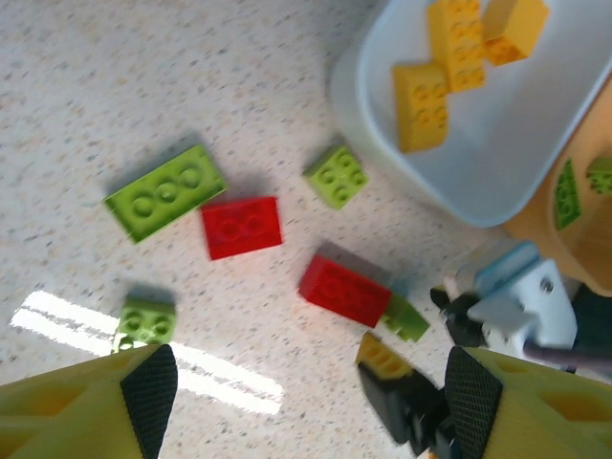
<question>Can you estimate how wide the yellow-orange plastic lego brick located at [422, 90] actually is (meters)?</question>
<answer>0.035 meters wide.</answer>
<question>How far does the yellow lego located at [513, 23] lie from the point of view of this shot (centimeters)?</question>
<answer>The depth is 26.4 centimeters.</answer>
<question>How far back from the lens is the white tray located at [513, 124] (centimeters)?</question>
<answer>Depth: 29.7 centimeters.</answer>
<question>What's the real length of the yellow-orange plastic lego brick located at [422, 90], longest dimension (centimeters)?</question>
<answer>Looks like 5.8 centimeters.</answer>
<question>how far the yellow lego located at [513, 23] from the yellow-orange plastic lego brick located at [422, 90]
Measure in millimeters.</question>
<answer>Straight line: 84 millimeters.</answer>
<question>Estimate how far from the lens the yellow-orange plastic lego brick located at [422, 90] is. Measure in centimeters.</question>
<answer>26.1 centimeters, roughly.</answer>
